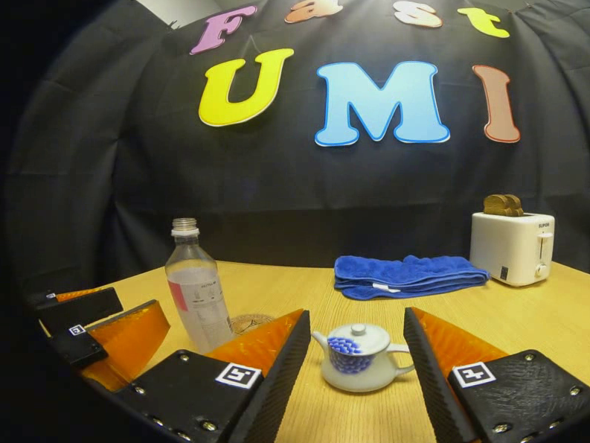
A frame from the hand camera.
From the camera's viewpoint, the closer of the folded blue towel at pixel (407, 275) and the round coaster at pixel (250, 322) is the round coaster.
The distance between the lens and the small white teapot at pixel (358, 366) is 17.0cm.
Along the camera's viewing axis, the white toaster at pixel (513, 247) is 31.1cm out.
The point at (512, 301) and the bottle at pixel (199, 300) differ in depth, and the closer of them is the bottle at pixel (199, 300).
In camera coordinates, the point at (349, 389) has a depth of 17.4cm.
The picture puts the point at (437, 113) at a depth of 52.3cm.
